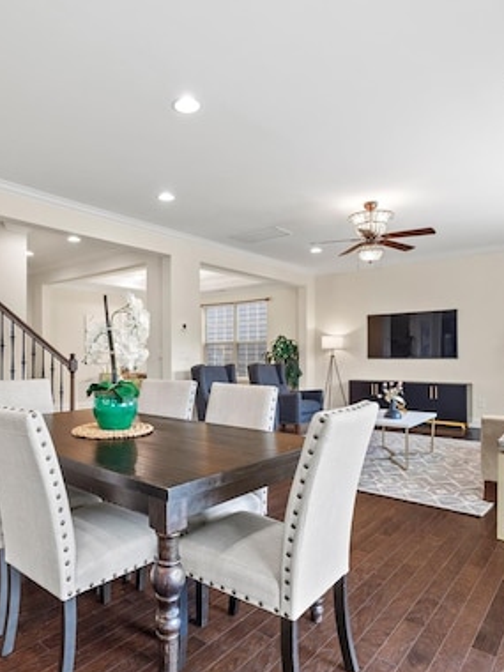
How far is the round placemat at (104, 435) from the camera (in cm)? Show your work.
Opposite edges: (71, 432), (153, 430)
Actual size ≈ 38.4 cm
Size in the image = sqrt((153 - 71)^2 + (432 - 430)^2) = 82 px
Focal length ≈ 470 px
Depth = focal length * actual size / size in the image = 470 * 38.4 / 82 = 220.1 cm
